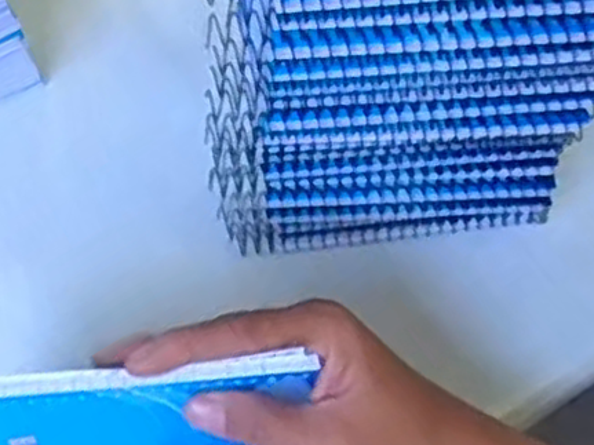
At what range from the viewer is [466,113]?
36.4 cm

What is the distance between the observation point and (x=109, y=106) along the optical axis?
461 mm

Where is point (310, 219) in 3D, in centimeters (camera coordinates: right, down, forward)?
(0.5, -0.2, 42.4)

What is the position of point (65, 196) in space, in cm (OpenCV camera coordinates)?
(-11.7, -1.3, 44.5)

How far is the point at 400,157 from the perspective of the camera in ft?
1.311

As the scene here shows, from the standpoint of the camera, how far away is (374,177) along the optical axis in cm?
40.9

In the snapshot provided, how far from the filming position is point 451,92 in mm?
351

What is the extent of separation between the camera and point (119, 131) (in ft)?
1.495

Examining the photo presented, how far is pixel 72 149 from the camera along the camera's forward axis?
45.4cm

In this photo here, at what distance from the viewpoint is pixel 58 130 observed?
0.458 m

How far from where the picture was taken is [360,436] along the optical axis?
348 mm

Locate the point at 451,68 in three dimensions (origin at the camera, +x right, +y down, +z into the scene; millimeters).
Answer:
(55, -56, 334)

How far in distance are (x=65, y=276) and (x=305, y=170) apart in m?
0.128
